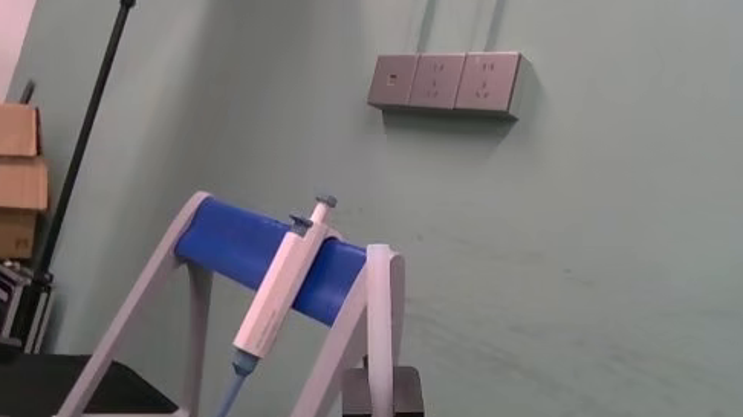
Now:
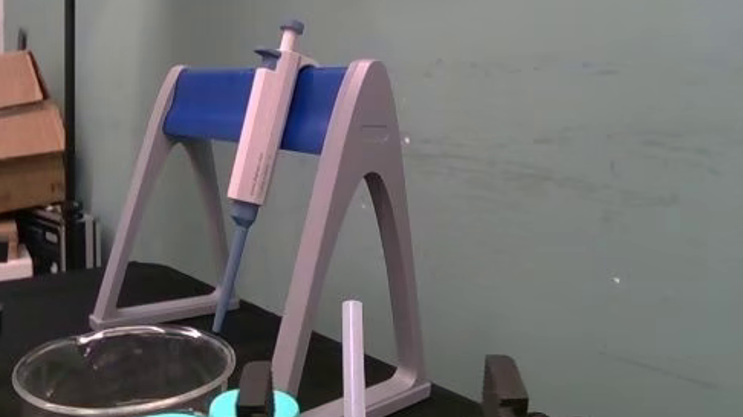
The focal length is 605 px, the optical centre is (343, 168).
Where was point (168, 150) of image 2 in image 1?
[173, 269]
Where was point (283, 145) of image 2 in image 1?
[294, 306]
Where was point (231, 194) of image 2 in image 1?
[237, 342]
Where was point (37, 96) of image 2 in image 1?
[31, 152]
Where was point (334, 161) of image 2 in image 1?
[342, 338]
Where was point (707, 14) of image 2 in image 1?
[680, 255]
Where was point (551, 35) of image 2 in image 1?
[540, 235]
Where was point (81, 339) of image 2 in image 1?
out of view
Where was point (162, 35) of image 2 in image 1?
[172, 129]
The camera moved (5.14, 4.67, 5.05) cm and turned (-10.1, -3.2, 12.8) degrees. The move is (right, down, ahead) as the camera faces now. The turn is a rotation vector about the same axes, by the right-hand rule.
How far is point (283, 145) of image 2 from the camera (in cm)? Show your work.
Same point in image 1: (294, 306)
Lens distortion: small
Corrected for the turn = (294, 306) rotated by (10.1, 3.2, -12.8) degrees = (348, 201)
Shift in x = 348 - 283 = 65 px
Pixels from centre = 348 - 343 = 5 px
Depth = (focal length * move right - pixels from centre * move ahead) / shift = (605 * 5.14 - 5 * 5.05) / 65 = (3109.7 - 25.25) / 65 = 3084.45 / 65 = 47.5 cm
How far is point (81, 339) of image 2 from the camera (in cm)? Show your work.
Same point in image 1: out of view, so can't triangulate
Depth by eye: about 30.2 cm
